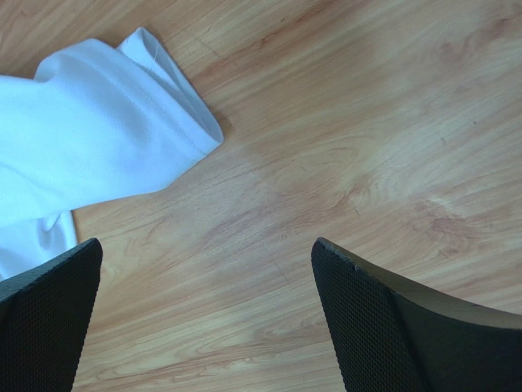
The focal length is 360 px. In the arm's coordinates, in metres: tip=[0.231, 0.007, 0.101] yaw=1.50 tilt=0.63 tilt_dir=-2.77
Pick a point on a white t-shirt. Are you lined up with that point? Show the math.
White t-shirt: pixel (43, 142)
Spot straight below the gripper: (253, 183)
Error right in the picture ≈ -0.131 m
Error up in the picture ≈ 0.027 m
Picture right, in the arm's axes = (cos(yaw), sin(yaw)) = (cos(1.50), sin(1.50)) = (0.071, 0.997)
Picture up, in the arm's axes = (-sin(yaw), cos(yaw)) = (-0.997, 0.071)
Move = error right × picture right + error up × picture up = -0.131 × (0.071, 0.997) + 0.027 × (-0.997, 0.071) = (-0.036, -0.129) m
Goal = tip + move = (0.231, 0.007) + (-0.036, -0.129) = (0.195, -0.122) m
Distance to move = √((-0.036)² + (-0.129)²) = 0.134 m
Lined up (within 0.02 m)? 0.134 ≥ 0.02, so no
